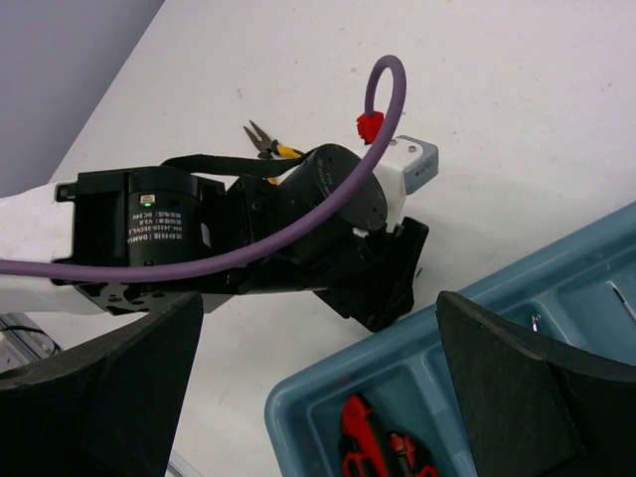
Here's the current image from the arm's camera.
<question>If the gripper must move away from the red pliers at <374, 452>, should it shift left or right in this view?</question>
<answer>Left.</answer>
<question>From the camera's view, to which side is the gripper displaced from the red pliers at <374, 452>, left or right?</question>
<answer>Left.</answer>
